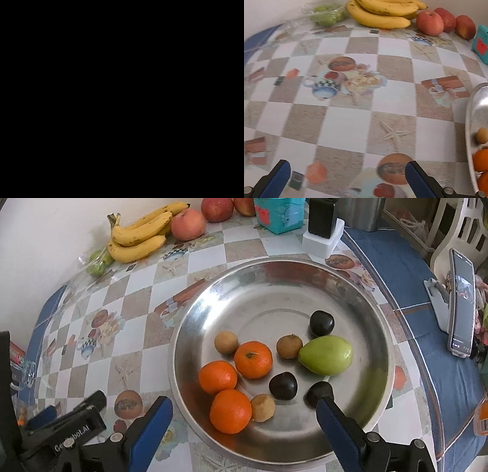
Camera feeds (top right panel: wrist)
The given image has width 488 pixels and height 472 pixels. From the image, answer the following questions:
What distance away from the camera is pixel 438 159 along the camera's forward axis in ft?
0.51

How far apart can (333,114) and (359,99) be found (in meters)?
0.04

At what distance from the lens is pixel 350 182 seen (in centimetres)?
14.5

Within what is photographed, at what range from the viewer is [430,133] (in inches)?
6.99

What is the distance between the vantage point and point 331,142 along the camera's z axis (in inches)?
6.90

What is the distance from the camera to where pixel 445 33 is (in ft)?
1.08

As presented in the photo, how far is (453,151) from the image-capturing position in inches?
6.31

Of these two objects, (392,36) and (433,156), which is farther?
(392,36)

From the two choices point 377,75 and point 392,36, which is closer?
point 377,75

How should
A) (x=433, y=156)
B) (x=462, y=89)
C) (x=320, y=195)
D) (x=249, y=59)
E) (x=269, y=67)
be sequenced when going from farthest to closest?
(x=249, y=59) > (x=269, y=67) > (x=462, y=89) > (x=433, y=156) > (x=320, y=195)

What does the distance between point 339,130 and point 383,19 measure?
0.928ft

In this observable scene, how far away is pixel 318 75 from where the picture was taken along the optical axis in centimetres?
24.6

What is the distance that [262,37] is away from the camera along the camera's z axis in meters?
0.41

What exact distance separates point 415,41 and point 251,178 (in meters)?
0.43

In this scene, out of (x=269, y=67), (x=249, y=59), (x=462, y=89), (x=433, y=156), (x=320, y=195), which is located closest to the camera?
(x=320, y=195)

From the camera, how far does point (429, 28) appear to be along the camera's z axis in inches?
11.27

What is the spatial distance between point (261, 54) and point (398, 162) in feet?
1.45

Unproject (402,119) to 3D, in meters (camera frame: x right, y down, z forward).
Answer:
(0.053, 0.028, 0.191)

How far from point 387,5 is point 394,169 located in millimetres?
347

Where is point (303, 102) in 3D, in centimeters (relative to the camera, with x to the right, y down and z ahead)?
(-10.4, 0.3, 21.5)

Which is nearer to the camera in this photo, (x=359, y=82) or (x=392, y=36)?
(x=359, y=82)

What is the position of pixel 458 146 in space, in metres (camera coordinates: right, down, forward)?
(0.142, 0.063, 0.163)

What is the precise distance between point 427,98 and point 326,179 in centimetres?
19.2
